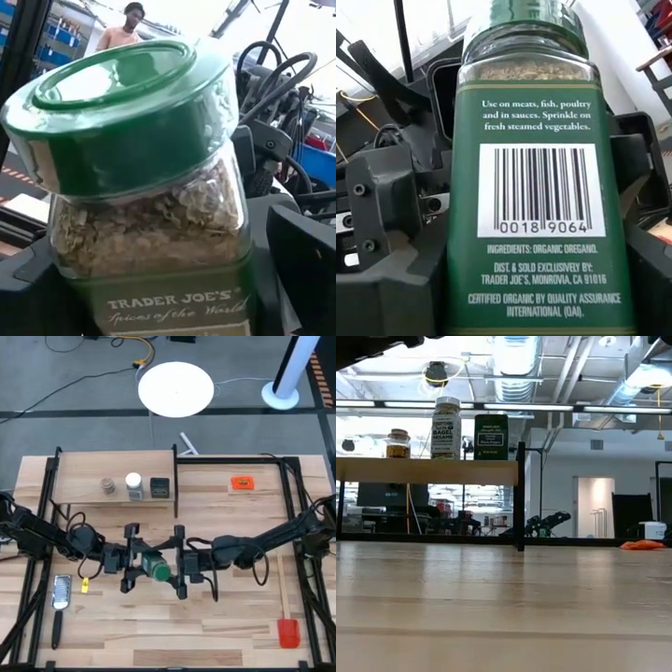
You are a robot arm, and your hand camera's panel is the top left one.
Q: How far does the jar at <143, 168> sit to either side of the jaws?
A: left by 1.4 cm
